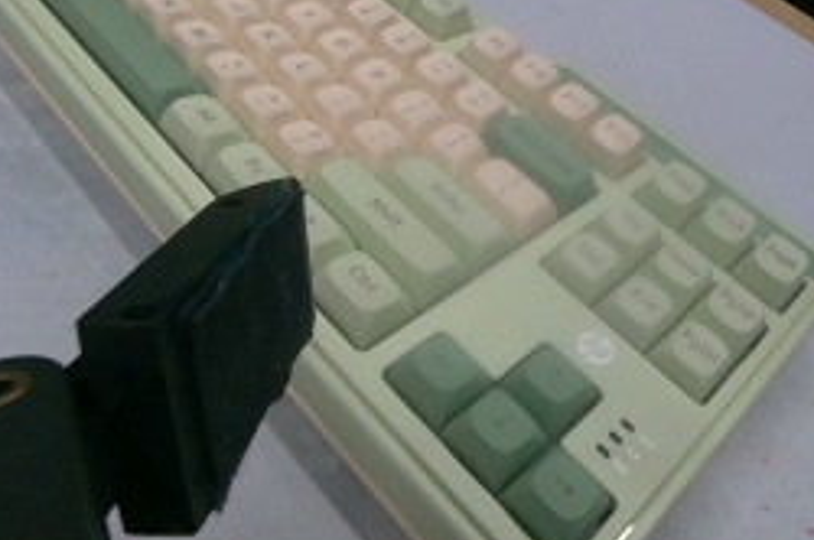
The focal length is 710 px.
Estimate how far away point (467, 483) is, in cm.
15.0
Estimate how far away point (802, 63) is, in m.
0.41
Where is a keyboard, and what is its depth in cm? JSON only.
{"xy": [571, 300], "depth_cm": 19.3}
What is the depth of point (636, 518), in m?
0.16
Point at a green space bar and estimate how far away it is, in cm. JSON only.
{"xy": [141, 63], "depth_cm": 20.7}
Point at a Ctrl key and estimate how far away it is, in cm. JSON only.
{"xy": [363, 300], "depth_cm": 16.8}
